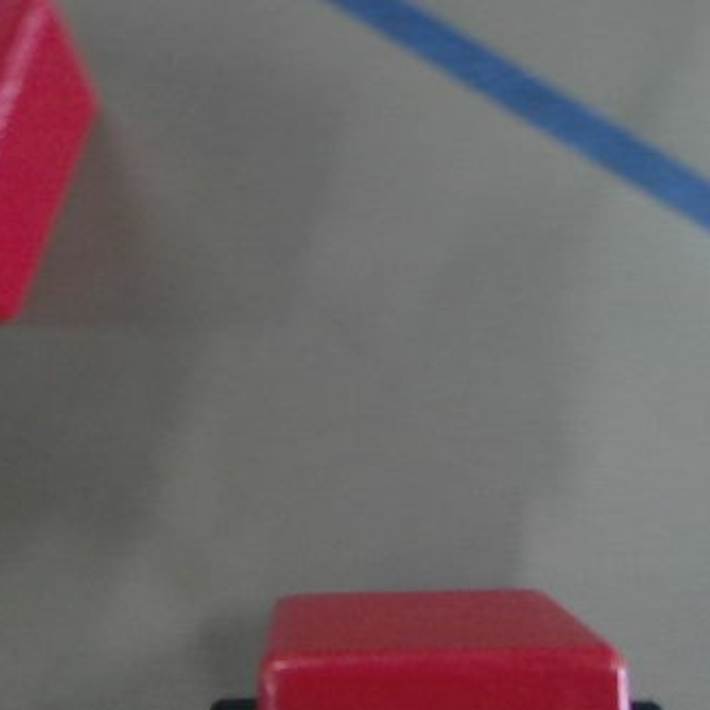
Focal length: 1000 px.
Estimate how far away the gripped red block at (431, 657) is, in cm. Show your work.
True span: about 5.1 cm
Edge pixels: (264, 657), (620, 657)
Apparent span = 620 - 264 = 356 px
Distance from the camera = focal length * true span / apparent span = 1000 * 5.1 / 356 = 14.3 cm
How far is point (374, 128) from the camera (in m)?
0.22
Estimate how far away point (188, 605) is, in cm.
19.3
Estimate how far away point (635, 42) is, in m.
0.23
